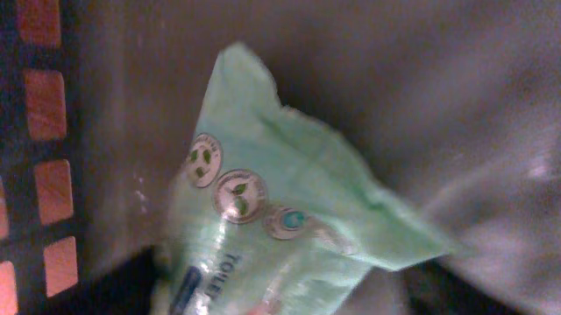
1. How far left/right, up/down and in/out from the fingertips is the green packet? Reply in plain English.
To get to the green packet: 0.3 cm to the right, 2.2 cm up and 0.8 cm back.
